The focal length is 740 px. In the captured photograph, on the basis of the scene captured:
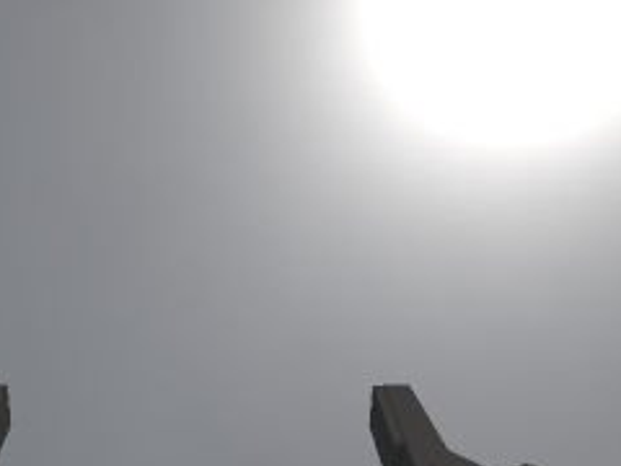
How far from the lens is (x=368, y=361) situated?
20.9 centimetres

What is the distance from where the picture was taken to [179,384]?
0.652 ft

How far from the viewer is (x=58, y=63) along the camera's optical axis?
22.3 cm

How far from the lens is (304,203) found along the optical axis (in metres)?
0.22

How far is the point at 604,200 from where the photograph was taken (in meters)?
0.24

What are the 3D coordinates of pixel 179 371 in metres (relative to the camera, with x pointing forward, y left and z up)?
(0.200, 0.036, -0.037)

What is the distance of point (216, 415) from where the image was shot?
0.20 metres

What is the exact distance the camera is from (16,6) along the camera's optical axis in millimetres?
227

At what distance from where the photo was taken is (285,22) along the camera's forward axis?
24.1 cm

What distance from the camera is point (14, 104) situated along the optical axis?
21.6 centimetres
